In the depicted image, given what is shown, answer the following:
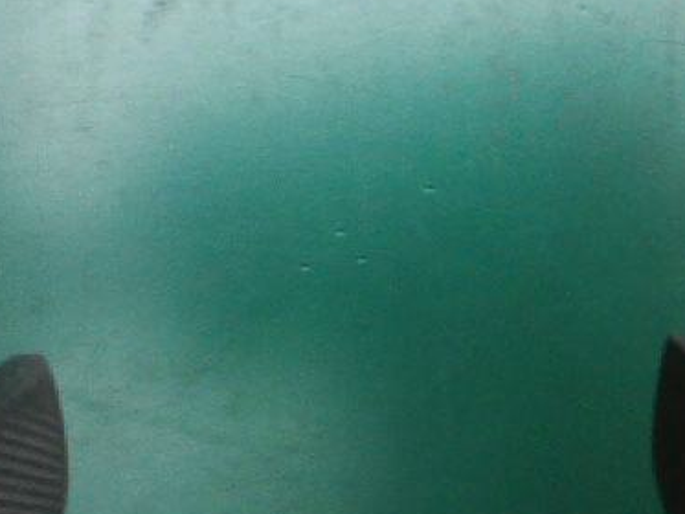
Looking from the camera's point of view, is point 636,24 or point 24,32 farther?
point 636,24

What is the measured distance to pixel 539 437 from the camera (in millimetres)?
287

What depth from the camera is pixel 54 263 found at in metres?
0.223

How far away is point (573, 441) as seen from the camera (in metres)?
0.292

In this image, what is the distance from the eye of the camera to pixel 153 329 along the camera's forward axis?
235 millimetres

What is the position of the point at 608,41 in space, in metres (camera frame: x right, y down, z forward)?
(0.084, -0.068, 0.281)

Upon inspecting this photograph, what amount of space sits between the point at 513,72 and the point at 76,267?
137mm

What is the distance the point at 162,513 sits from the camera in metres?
0.241

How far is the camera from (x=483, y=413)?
27.8cm

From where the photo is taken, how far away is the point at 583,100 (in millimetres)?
280

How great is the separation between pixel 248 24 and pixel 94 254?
0.071m

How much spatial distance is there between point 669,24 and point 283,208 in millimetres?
144

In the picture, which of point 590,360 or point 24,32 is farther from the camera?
point 590,360

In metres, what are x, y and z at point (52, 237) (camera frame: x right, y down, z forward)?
(-0.070, -0.005, 0.222)

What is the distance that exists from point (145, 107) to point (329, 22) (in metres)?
0.056

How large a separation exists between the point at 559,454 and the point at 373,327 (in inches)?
3.07

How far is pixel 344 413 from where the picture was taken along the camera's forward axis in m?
0.259

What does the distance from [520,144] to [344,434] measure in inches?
3.93

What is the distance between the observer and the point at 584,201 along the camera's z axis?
28.4 centimetres

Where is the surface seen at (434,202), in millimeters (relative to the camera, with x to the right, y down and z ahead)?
(27, -16, 263)
